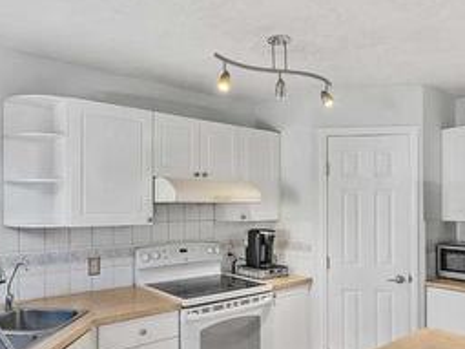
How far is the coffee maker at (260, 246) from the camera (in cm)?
360.7
